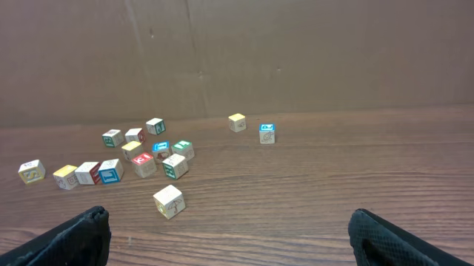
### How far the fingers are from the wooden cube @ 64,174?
43.8 cm

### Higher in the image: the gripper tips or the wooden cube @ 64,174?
the wooden cube @ 64,174

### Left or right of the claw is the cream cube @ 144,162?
left

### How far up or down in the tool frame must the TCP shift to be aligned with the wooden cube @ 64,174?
down: 16.9 cm

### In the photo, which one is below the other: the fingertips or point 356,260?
point 356,260

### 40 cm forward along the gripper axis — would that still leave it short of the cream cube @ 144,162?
no

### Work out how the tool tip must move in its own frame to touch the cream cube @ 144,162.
left: 16.3 cm; down: 15.4 cm; forward: 29.1 cm

